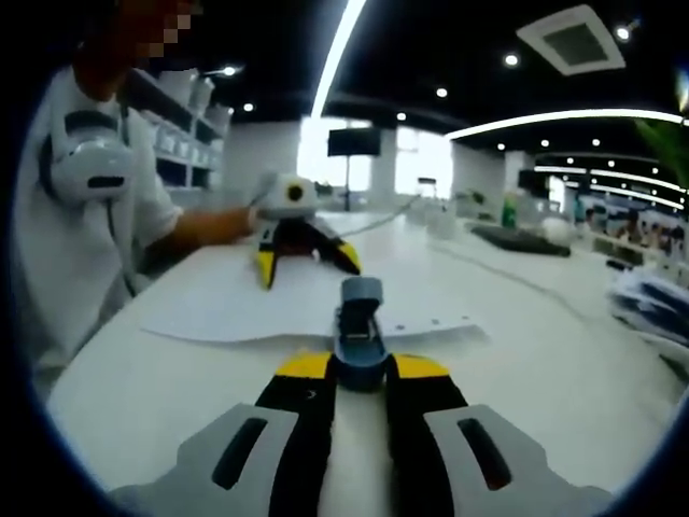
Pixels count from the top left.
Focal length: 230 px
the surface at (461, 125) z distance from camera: 3.94 meters
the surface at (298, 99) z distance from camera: 3.42 meters
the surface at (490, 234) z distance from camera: 0.55 meters
